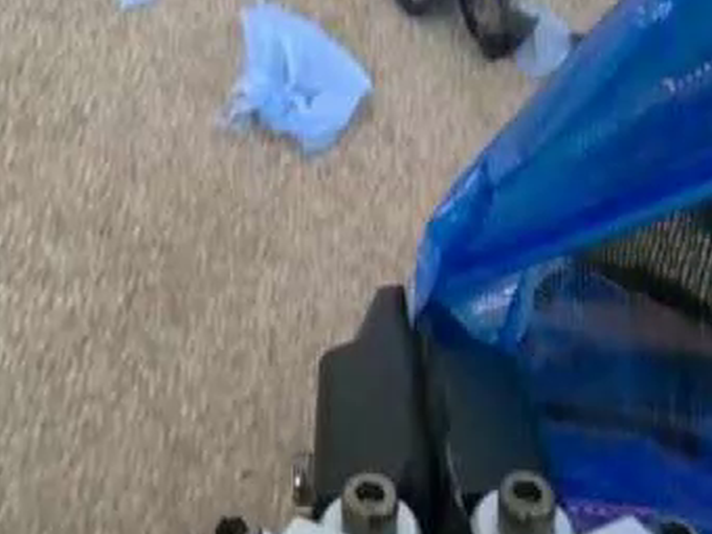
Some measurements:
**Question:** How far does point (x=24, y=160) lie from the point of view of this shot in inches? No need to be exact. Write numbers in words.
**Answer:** Ten inches

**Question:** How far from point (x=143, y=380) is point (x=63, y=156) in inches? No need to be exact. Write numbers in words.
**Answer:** Three inches

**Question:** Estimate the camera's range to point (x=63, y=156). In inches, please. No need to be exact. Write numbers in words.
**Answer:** Ten inches

